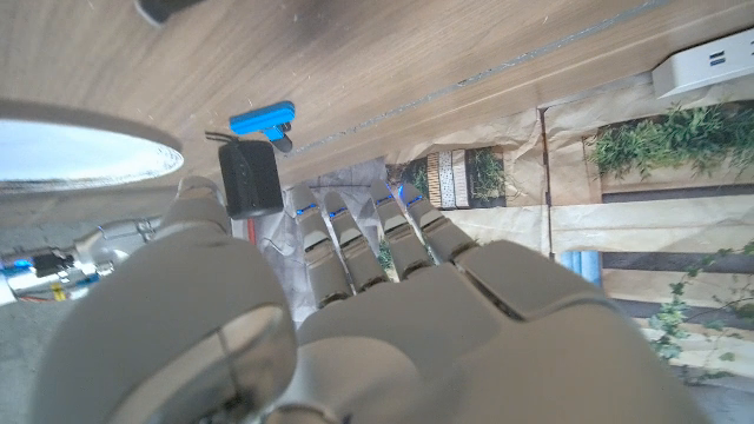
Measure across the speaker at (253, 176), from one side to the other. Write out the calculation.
Actual span ≈ 7.6 cm
Edges: (224, 182), (277, 173)
Span in pixels = sqrt((277 - 224)^2 + (182 - 173)^2) = 54 px
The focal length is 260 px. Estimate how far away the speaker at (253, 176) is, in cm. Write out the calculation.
Distance from the camera = focal length * actual span / span in pixels = 260 * 7.6 / 54 = 36.6 cm
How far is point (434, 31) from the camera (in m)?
0.21
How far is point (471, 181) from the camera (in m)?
0.58
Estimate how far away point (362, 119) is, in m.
0.39
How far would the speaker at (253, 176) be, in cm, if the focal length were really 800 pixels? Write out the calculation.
Distance from the camera = focal length * actual span / span in pixels = 800 * 7.6 / 54 = 112.6 cm
